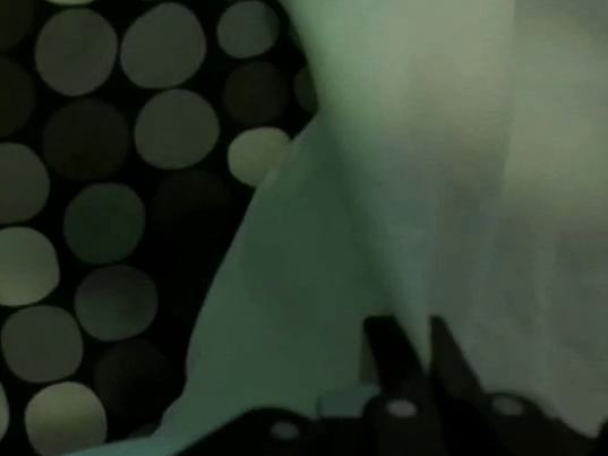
> Tell me if point (507, 190) is nearer to the camera than 60 centimeters. Write 1 for yes and 0 for no.
1
> Which has the larger distance to the camera, point (445, 43) or point (157, 212)?
Point (157, 212), I'd say.
> What's the distance to point (177, 93) from the camera position in centimetres?
Its depth is about 29.3 centimeters.
> In this picture, how far from the camera is point (40, 146) in centimetres?
Estimated at 28.0 centimeters.
